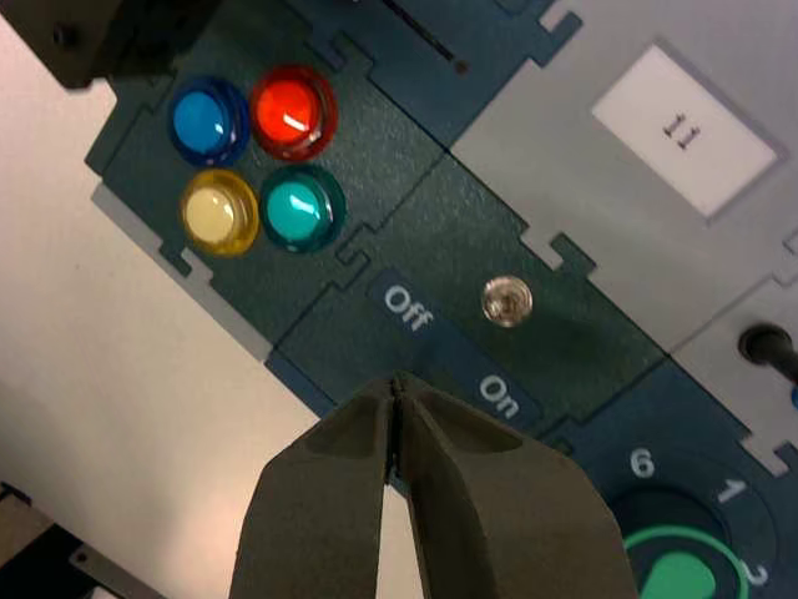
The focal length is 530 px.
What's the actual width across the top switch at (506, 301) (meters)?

0.017m

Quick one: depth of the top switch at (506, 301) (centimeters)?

18.0cm

